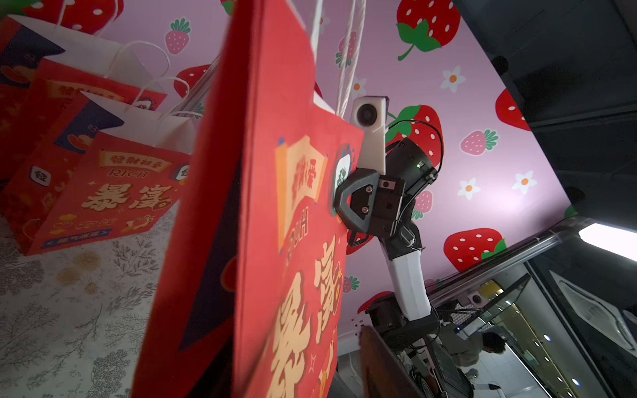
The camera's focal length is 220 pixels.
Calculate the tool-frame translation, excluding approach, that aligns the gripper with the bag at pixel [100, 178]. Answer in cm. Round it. left 32 / down 3
